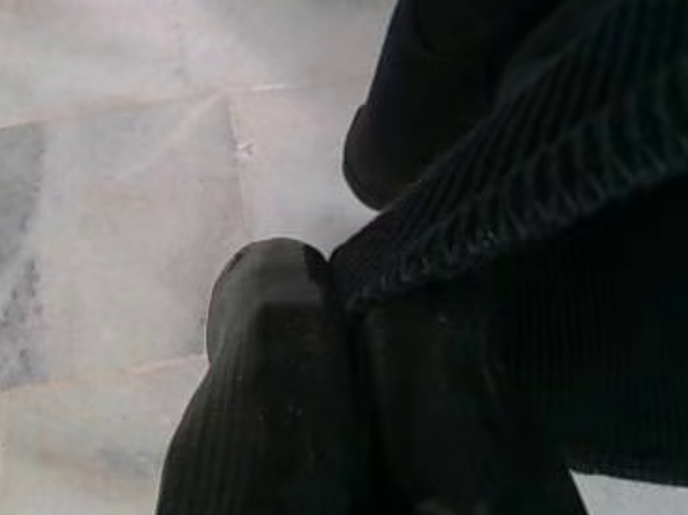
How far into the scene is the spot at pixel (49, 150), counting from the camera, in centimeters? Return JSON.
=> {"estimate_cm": 69.1}
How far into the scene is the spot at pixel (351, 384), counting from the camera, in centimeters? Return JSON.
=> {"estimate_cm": 6.5}
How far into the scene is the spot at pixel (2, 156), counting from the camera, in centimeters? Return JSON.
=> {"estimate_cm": 68.5}
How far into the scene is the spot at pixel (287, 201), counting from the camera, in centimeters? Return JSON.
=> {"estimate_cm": 71.2}
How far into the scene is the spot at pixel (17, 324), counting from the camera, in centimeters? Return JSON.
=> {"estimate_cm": 67.2}
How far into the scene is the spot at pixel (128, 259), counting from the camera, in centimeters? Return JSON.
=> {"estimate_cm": 68.9}
